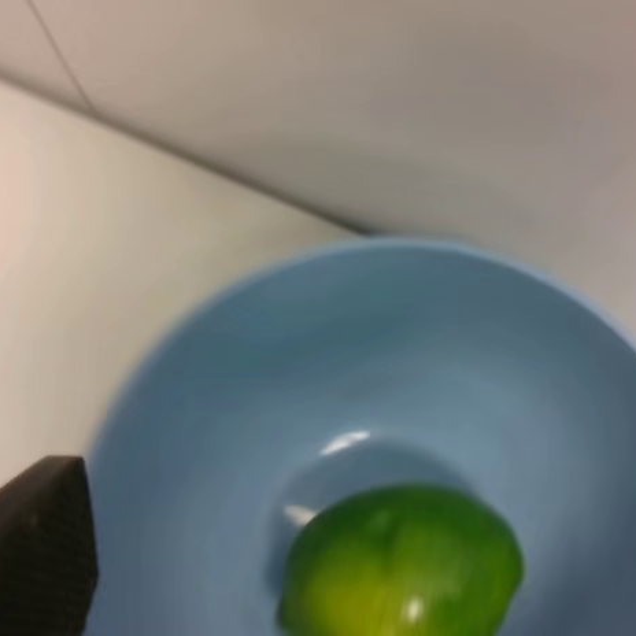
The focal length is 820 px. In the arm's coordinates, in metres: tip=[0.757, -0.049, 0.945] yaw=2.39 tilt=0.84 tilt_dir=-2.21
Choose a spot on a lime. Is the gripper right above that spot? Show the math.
Lime: pixel (400, 561)
Spot straight below the gripper: (441, 614)
Offset right in the picture ≈ -0.011 m
Offset up in the picture ≈ 0.015 m
Picture right, in the arm's axes = (cos(yaw), sin(yaw)) = (cos(2.39), sin(2.39)) = (-0.731, 0.683)
Picture up, in the arm's axes = (-sin(yaw), cos(yaw)) = (-0.683, -0.731)
Move = offset right × picture right + offset up × picture up = -0.011 × (-0.731, 0.683) + 0.015 × (-0.683, -0.731) = (-0.002, -0.018) m
New position = tip + move = (0.757, -0.049) + (-0.002, -0.018) = (0.755, -0.067) m
Distance to move = √((-0.002)² + (-0.018)²) = 0.018 m
Lined up (within 0.02 m)? 0.018 < 0.02, so yes
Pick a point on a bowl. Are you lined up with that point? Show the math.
Bowl: pixel (206, 389)
Spot straight below the gripper: (441, 614)
Offset right in the picture ≈ -0.082 m
Offset up in the picture ≈ 0.078 m
Picture right, in the arm's axes = (cos(yaw), sin(yaw)) = (cos(2.39), sin(2.39)) = (-0.731, 0.683)
Picture up, in the arm's axes = (-sin(yaw), cos(yaw)) = (-0.683, -0.731)
Move = offset right × picture right + offset up × picture up = -0.082 × (-0.731, 0.683) + 0.078 × (-0.683, -0.731) = (0.007, -0.113) m
New position = tip + move = (0.757, -0.049) + (0.007, -0.113) = (0.764, -0.162) m
Distance to move = √(0.007² + (-0.113)²) = 0.113 m
Lined up (within 0.02 m)? 0.113 ≥ 0.02, so no
